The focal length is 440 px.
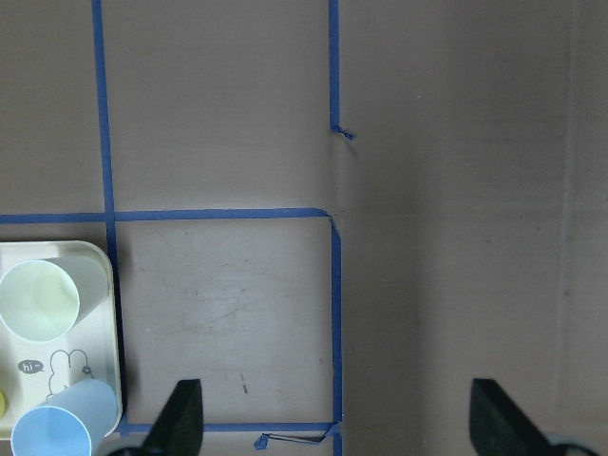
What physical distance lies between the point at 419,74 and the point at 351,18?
3.50 inches

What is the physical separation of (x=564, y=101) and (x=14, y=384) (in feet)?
2.189

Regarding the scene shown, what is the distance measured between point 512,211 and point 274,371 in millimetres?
308

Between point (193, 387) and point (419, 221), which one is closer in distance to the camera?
point (193, 387)

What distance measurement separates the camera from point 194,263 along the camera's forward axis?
474mm

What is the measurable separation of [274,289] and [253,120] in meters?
0.180

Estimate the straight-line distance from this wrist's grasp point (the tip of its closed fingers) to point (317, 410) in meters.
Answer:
0.359

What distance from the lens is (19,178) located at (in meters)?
0.468

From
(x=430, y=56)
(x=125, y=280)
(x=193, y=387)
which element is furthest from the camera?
(x=125, y=280)

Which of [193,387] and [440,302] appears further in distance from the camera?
[440,302]

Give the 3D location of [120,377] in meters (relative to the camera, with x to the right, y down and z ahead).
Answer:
(-0.208, 0.165, 0.491)

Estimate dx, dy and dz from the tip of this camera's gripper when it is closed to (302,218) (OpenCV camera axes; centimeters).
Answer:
(-1.6, -7.0, 30.6)

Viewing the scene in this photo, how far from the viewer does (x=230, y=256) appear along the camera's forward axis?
473 millimetres

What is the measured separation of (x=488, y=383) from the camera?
138 mm

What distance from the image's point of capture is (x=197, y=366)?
487mm

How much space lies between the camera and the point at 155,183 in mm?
466

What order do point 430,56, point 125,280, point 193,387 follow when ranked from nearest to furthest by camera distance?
point 193,387 < point 430,56 < point 125,280

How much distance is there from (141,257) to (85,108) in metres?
0.165

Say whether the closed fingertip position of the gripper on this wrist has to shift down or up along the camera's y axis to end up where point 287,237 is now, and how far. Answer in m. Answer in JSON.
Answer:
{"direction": "up", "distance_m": 0.050}

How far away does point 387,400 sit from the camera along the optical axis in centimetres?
48.7

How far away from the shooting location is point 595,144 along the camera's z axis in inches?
17.84

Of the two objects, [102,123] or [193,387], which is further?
[102,123]

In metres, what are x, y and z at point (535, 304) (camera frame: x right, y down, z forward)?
(0.246, 0.080, 0.472)

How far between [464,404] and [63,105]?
0.536 m

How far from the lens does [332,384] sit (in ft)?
1.595

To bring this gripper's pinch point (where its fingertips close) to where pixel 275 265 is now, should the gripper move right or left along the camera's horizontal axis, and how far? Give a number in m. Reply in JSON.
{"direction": "left", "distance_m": 0.045}

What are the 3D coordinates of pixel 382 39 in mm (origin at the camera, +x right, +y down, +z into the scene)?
(77, -192, 445)
